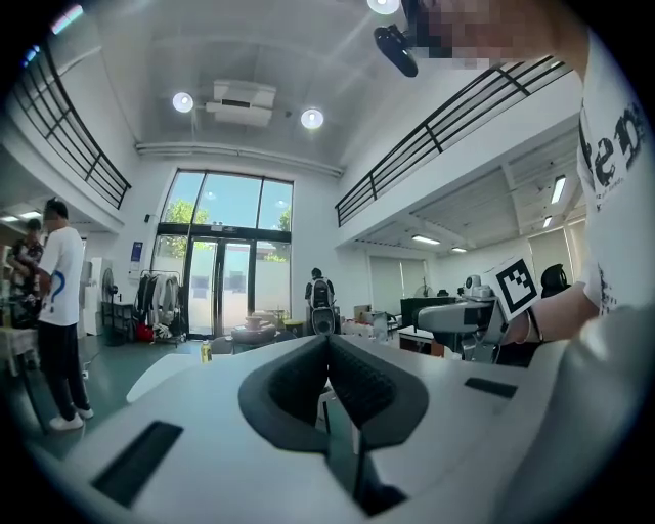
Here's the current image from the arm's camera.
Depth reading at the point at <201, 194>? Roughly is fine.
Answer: 3.7m
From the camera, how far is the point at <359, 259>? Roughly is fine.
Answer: 5.3m
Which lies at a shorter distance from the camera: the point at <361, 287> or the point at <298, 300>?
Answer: The point at <298, 300>
